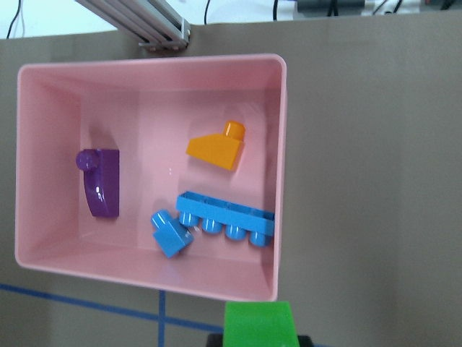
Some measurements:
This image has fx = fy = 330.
the small light-blue block seen at (172, 236) estimated length: 0.057m
estimated width of the small light-blue block seen at (172, 236): 0.037m
the box seen at (141, 108)–the small light-blue block seen at (172, 236) distance: 0.184m
the box seen at (141, 108) range from camera: 0.467m
